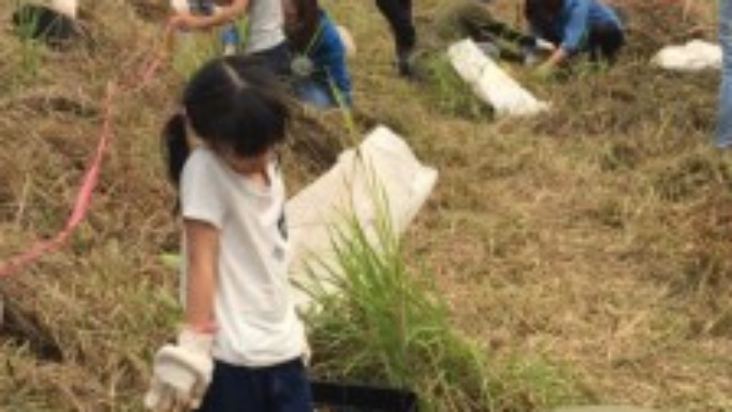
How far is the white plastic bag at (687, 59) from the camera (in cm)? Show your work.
Opposite edges: (652, 58), (722, 58)
True size ~ 36.1 cm
Size in the image = 722 - 652 = 70 px
Focal length ~ 1320 px
Depth = focal length * true size / size in the image = 1320 * 36.1 / 70 = 680.7 cm
